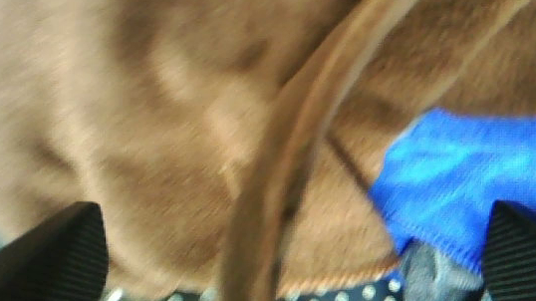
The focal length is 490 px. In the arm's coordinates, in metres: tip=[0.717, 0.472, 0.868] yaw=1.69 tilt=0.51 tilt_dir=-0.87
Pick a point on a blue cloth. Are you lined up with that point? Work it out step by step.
Blue cloth: at (497, 170)
Spot straight below the gripper: (295, 237)
Offset right in the picture ≈ 0.044 m
Offset up in the picture ≈ -0.019 m (as if seen from straight overhead; perspective puts the point's pixel above the landing spot)
Picture right, in the arm's axes = (cos(yaw), sin(yaw)) = (cos(1.69), sin(1.69)) = (-0.119, 0.993)
Picture up, in the arm's axes = (-sin(yaw), cos(yaw)) = (-0.993, -0.119)
Move = offset right × picture right + offset up × picture up = 0.044 × (-0.119, 0.993) + (-0.019) × (-0.993, -0.119) = (0.014, 0.046) m
Target = tip + move = (0.717, 0.472) + (0.014, 0.046) = (0.731, 0.518) m
Distance to move = √(0.014² + 0.046²) = 0.048 m
Lined up (within 0.02 m)? 0.048 ≥ 0.02, so no
